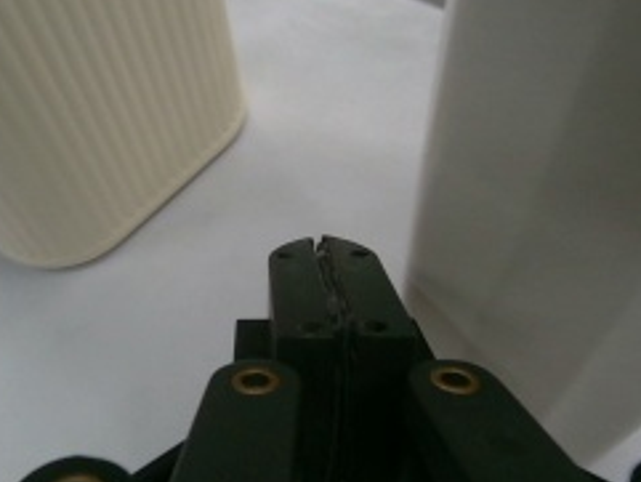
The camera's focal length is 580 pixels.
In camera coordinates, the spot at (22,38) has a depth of 11.9 cm.
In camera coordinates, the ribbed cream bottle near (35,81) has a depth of 12.6 cm.
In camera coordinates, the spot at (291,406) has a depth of 6.5 cm.
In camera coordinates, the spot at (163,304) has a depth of 16.2 cm.
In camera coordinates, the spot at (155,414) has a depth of 14.3 cm.
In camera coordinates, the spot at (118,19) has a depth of 13.7 cm.
